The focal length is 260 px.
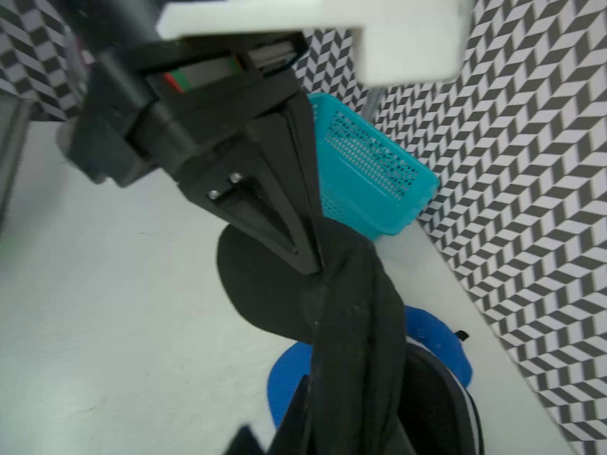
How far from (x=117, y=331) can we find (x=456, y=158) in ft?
2.046

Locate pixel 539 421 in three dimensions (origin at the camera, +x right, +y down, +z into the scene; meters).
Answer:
(0.394, 0.301, 0.398)

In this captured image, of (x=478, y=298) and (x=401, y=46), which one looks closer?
(x=401, y=46)

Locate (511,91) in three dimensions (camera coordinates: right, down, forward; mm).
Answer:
(342, -207, 406)

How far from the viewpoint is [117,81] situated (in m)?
0.074

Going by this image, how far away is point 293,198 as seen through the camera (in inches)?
4.34

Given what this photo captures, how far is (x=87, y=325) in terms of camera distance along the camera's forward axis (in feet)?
1.058

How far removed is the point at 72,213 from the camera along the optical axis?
1.345 feet

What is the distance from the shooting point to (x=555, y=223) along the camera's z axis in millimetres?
370

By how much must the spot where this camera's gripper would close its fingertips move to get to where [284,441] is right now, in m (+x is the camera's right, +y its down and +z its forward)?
(-0.014, -0.005, -0.032)

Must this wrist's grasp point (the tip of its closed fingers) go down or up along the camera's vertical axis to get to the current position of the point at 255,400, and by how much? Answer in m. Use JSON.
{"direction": "down", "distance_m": 0.148}

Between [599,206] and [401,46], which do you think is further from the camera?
[599,206]

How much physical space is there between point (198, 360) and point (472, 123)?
1.913 feet

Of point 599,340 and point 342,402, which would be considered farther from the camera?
point 599,340

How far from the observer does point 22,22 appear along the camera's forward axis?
0.406 m

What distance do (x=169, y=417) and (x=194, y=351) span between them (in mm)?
67

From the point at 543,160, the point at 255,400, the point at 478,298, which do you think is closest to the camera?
the point at 255,400

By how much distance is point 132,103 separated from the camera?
0.076 metres

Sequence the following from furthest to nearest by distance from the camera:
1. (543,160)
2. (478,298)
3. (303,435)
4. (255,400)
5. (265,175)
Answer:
(478,298)
(543,160)
(255,400)
(265,175)
(303,435)

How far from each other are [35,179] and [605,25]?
0.834 m

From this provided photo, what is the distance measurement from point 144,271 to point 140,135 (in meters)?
0.359

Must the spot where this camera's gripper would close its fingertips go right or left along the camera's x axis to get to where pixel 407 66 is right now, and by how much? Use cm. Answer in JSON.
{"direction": "right", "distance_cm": 2.0}

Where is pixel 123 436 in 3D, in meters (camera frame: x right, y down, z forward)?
(-0.190, 0.205, 0.272)

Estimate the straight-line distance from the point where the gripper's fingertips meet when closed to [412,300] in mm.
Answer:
449

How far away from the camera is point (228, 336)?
1.174 feet

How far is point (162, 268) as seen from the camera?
1.289ft

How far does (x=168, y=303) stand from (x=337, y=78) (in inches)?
24.87
